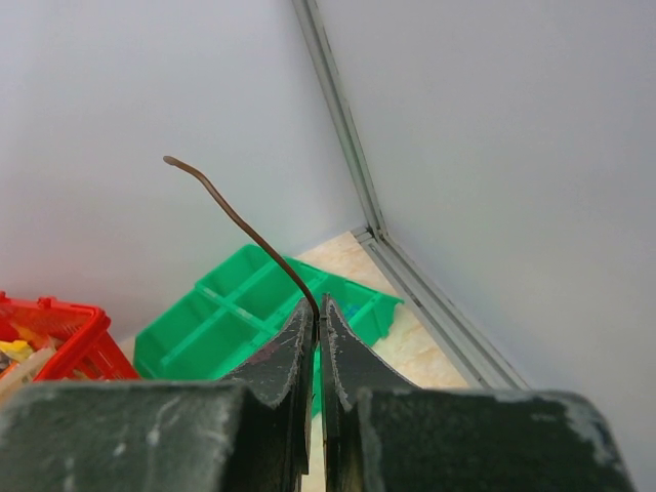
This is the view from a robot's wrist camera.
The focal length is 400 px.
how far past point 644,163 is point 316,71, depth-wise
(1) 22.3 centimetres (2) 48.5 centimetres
2
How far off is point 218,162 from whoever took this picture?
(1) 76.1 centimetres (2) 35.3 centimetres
1
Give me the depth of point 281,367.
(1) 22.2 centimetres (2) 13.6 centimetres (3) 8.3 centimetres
3
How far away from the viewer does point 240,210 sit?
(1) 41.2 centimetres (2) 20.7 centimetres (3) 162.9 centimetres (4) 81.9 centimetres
4
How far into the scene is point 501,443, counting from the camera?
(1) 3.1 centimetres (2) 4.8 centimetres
1
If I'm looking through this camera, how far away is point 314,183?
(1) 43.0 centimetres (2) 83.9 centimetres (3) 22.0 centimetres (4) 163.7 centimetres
2
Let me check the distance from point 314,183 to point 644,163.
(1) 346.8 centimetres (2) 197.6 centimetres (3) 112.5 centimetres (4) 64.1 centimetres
4
